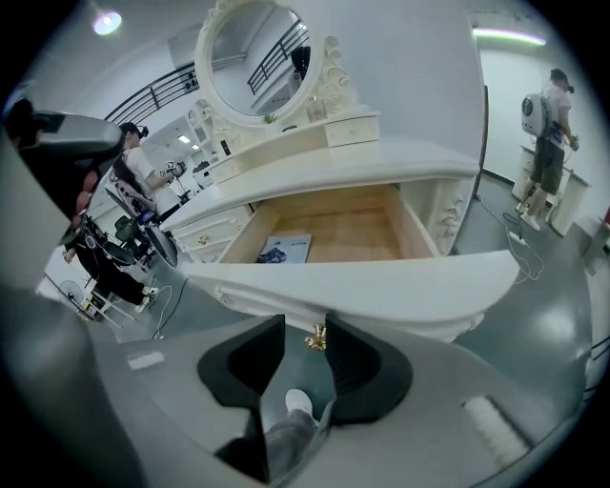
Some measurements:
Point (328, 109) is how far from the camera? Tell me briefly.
It's about 39.7cm away.
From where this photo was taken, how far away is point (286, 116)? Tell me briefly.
Looks like 45.9cm.
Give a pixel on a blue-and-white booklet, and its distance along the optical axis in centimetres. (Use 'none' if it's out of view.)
(284, 248), 32.0cm
